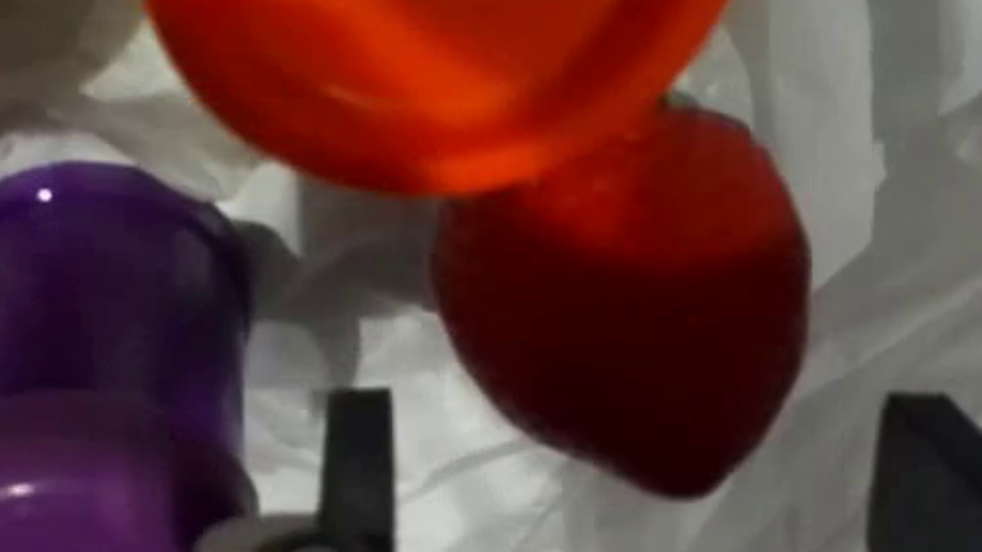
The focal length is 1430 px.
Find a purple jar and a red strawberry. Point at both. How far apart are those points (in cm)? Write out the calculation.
Purple jar: pixel (75, 441), depth ≈ 15.5 cm
Red strawberry: pixel (621, 272), depth ≈ 15.4 cm
Offset across the image ≈ 6.2 cm
Depth offset = 15.5 - 15.4 = 0.1 cm
Straight-line distance = √(offset across the image² + depth offset²) = √(6.2² + 0.1²) = 6.2 cm
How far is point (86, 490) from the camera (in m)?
0.154
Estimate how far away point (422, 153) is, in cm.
12.8
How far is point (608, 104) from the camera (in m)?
0.127
